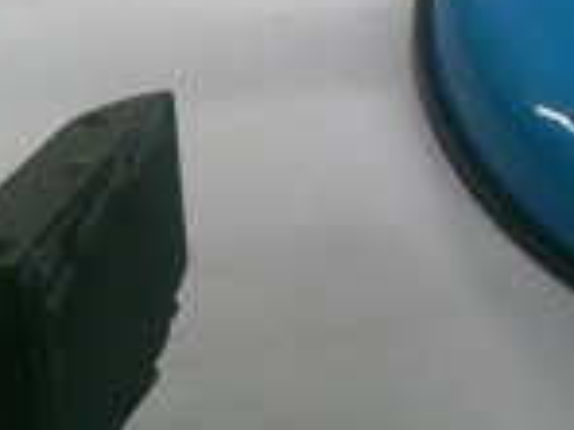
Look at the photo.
farther from lens, the point at x=273, y=94 or the point at x=475, y=428: The point at x=273, y=94.
farther object (the point at x=32, y=393 | the point at x=498, y=199): The point at x=498, y=199.
the point at x=354, y=87 z-depth: 17.5 cm.
camera-to-point at x=568, y=168 distance: 14.4 cm.
